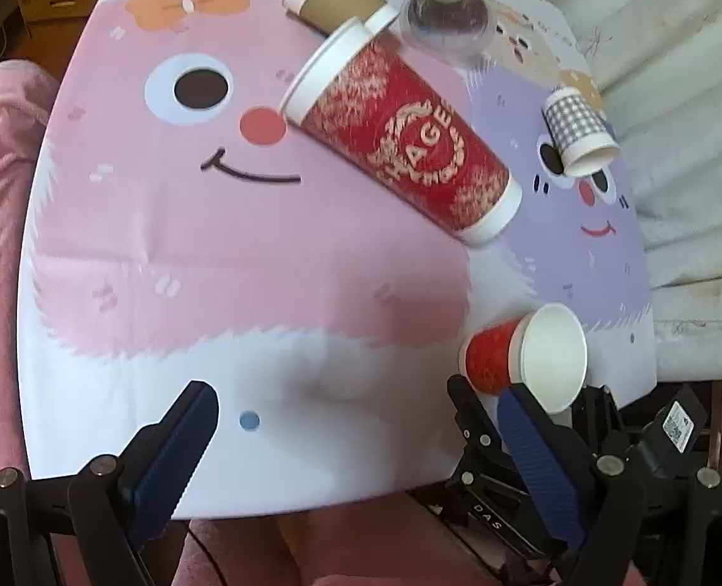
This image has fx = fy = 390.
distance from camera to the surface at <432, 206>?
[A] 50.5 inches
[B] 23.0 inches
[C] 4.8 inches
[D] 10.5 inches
D

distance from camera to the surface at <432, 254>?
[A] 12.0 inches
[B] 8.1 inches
A

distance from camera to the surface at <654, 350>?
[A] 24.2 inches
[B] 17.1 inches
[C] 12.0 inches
B

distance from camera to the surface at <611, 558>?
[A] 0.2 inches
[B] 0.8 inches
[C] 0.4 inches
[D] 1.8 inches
D

